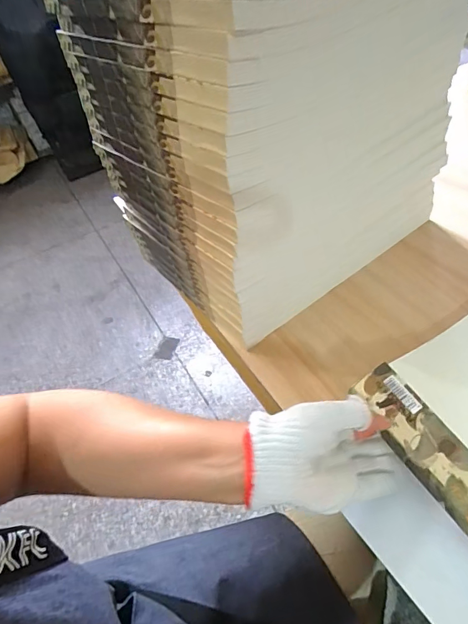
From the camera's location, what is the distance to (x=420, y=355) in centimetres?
43.4

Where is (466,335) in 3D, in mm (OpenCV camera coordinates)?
(261, 26, 456)

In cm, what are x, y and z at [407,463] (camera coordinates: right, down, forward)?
(15.1, 13.1, 35.9)

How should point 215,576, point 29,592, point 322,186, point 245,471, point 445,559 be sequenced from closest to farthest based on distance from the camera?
1. point 29,592
2. point 245,471
3. point 445,559
4. point 322,186
5. point 215,576

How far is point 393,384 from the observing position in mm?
385

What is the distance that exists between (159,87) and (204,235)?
13.8 cm

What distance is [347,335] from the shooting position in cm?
49.8

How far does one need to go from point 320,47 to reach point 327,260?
23.8cm

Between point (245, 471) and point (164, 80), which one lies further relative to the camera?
point (164, 80)

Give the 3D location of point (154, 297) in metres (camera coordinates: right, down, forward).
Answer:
(-0.326, -0.063, 1.781)

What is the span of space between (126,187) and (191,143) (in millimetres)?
200

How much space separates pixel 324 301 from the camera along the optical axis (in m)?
0.546

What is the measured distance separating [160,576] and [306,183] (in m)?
0.463

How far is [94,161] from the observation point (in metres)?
2.518

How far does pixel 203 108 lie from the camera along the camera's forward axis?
0.324m

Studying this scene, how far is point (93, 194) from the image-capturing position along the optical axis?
2.512 meters

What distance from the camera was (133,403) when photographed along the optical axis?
35.6 centimetres

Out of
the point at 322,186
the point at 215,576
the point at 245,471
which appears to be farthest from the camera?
the point at 215,576

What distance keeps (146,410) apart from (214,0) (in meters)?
0.298

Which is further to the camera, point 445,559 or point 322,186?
point 322,186

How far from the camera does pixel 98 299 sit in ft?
5.932

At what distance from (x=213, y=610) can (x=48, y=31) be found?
2.487 m
